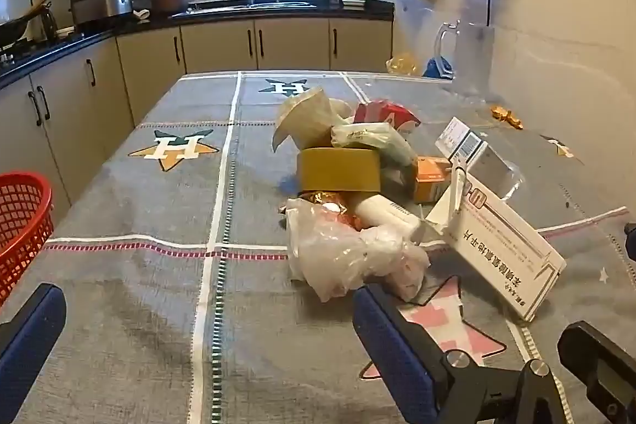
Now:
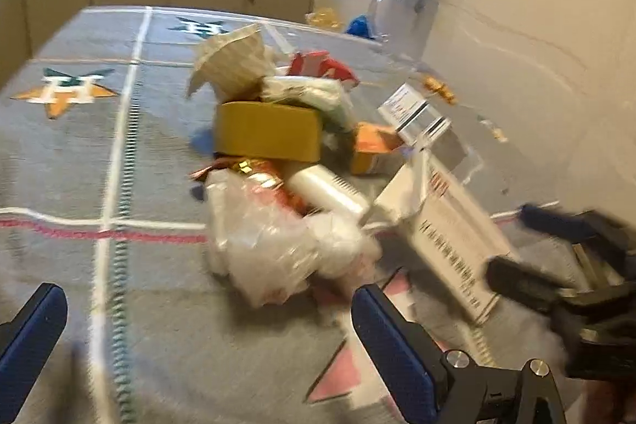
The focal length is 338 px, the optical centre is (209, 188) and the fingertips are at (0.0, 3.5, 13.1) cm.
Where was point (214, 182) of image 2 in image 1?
[290, 207]
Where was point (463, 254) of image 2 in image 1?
[505, 258]
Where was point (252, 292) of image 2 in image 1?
[319, 289]
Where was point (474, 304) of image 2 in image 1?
[520, 303]
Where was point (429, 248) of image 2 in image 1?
[473, 254]
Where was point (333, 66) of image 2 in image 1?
[393, 110]
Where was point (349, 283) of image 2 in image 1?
[398, 282]
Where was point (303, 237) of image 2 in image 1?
[356, 243]
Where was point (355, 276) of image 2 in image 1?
[403, 275]
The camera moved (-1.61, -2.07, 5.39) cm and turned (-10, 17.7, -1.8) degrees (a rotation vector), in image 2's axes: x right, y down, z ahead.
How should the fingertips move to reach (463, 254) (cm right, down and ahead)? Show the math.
Match in image 1: (505, 258)
Lens distortion: too large to triangulate
Depth by eye ≈ 15.7 cm
Right of the camera ≈ 15.2 cm
Down from the camera ≈ 4.0 cm
Offset = (right, down, depth) − fingertips = (15.2, 4.0, 15.7) − (0.0, 3.5, 13.1) = (15.2, 0.5, 2.6) cm
Between the fingers? no
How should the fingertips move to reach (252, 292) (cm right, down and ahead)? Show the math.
Match in image 1: (319, 289)
Lens distortion: small
With the camera's turn undone = (319, 289) rotated by (10, -17.7, 1.8) degrees = (207, 225)
Parallax in y = 225 − 292 = -67 px
Pixels from centre = 225 − 188 = 37 px
Depth = (focal length × move down − pixels from centre × move ahead) ÷ parallax = (338 × (-2.07) − 37 × 5.39) ÷ (-67) = (-699.66 − 199.43) ÷ (-67) = -899.09 ÷ (-67) = 13.4 cm
Right of the camera ≈ 1.8 cm
Down from the camera ≈ 4.3 cm
Offset = (right, down, depth) − fingertips = (1.8, 4.3, 13.4) − (0.0, 3.5, 13.1) = (1.8, 0.8, 0.3) cm
Between the fingers? yes
